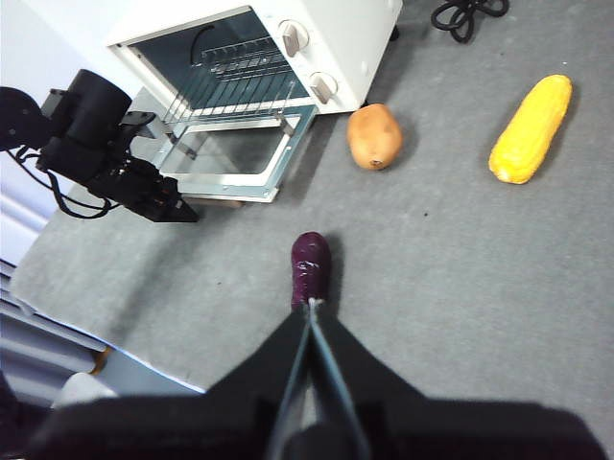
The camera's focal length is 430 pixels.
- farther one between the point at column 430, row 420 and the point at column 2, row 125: point at column 2, row 125
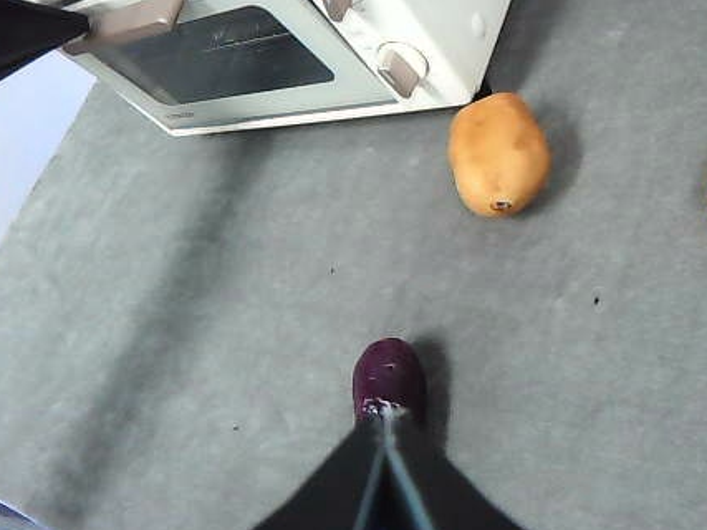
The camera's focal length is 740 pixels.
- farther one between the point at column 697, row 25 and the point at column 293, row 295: point at column 293, row 295
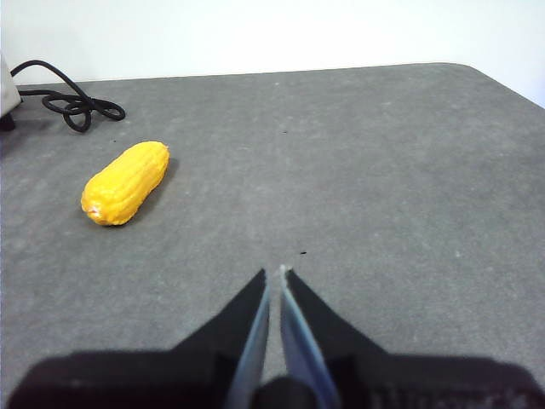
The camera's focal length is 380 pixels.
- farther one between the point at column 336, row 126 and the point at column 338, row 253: point at column 336, row 126
